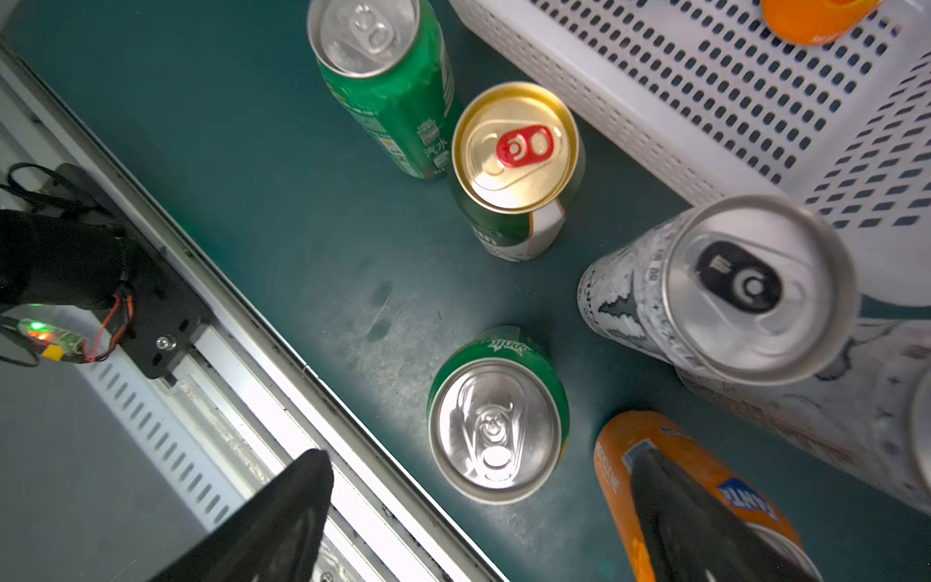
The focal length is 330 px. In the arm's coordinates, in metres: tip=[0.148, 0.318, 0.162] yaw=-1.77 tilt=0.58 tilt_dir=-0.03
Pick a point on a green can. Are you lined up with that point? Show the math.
Green can: at (496, 430)
Where the gripper would land: (486, 429)
Offset right in the image: about 0.004 m
Offset up in the image: about 0.000 m
Image right, in the arm's axes = (cos(yaw), sin(yaw)) = (cos(-1.77), sin(-1.77)) = (-0.198, -0.980)
Image up, in the arm's axes = (-sin(yaw), cos(yaw)) = (0.980, -0.198)
Move = offset right * image right + offset up * image up = 0.004 * (-0.198, -0.980) + 0.000 * (0.980, -0.198) = (-0.001, -0.004) m
Target = tip + move = (0.148, 0.318) + (-0.001, -0.004) = (0.147, 0.314) m
Length of the move = sqrt((-0.001)^2 + (-0.004)^2) = 0.004 m
Lined up (within 0.02 m)? 0.004 < 0.02, so yes
